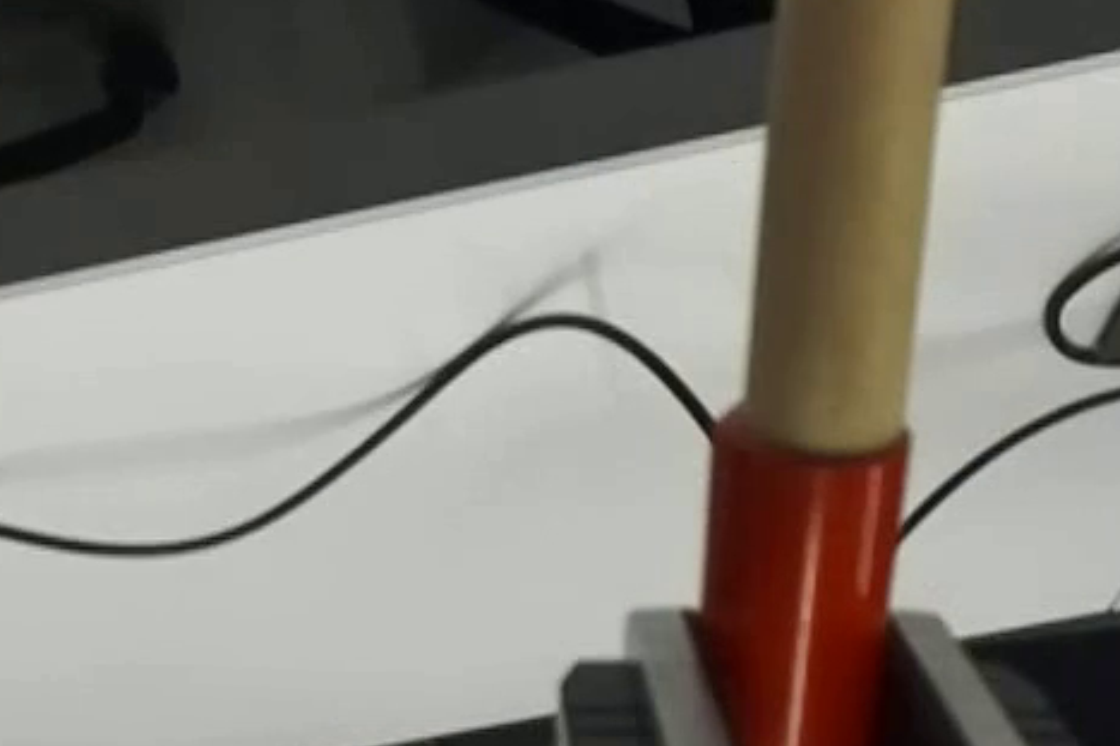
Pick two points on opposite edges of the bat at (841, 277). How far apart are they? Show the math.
Physical span ≈ 1.4 cm
Opposite edges: (757, 268), (919, 286)
Span in the image = sqrt((919 - 757)^2 + (286 - 268)^2) = 163 px
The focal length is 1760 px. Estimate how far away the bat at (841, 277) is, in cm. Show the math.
Depth = focal length * physical span / span in the image = 1760 * 1.4 / 163 = 15.1 cm
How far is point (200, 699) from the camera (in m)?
1.067
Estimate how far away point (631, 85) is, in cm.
58.6
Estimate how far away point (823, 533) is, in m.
0.155
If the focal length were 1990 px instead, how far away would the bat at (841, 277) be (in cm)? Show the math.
Depth = focal length * physical span / span in the image = 1990 * 1.4 / 163 = 17.1 cm
